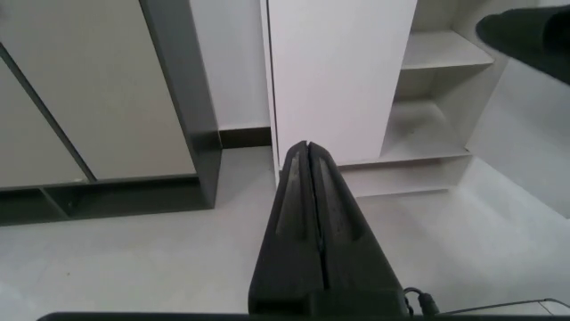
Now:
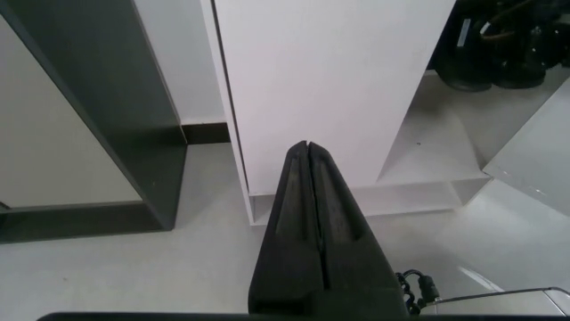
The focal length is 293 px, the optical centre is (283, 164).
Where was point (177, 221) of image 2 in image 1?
[216, 203]
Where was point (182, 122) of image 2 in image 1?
[219, 128]
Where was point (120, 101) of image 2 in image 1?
[187, 95]
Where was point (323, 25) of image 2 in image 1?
[333, 26]
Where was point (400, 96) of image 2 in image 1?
[388, 78]
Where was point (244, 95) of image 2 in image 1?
[280, 78]
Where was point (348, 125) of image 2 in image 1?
[353, 102]
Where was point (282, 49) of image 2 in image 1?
[307, 43]
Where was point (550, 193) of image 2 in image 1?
[517, 158]
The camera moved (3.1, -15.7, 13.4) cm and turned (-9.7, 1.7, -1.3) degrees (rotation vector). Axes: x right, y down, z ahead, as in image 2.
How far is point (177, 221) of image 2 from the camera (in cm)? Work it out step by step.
Match in image 1: (216, 203)
Lens distortion: small
Corrected for the turn = (216, 203) rotated by (9.7, -1.7, 1.3) degrees = (207, 152)
Disparity in y = 152 - 221 = -69 px
Pixels from centre = 152 - 164 = -12 px
Depth = (focal length * move down - pixels from centre * move ahead) / disparity = (293 * (-15.7) - (-12) * 13.4) / (-69) = (-4600.1 - (-160.8)) / (-69) = -4439.3 / (-69) = 64.3 cm
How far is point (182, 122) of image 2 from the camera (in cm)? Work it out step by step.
Match in image 1: (219, 128)
Lens distortion: small
Corrected for the turn = (219, 128) rotated by (9.7, -1.7, 1.3) degrees = (209, 74)
Disparity in y = 74 - 122 = -48 px
Pixels from centre = 74 - 164 = -90 px
Depth = (focal length * move down - pixels from centre * move ahead) / disparity = (293 * (-15.7) - (-90) * 13.4) / (-48) = (-4600.1 - (-1206)) / (-48) = -3394.1 / (-48) = 70.7 cm
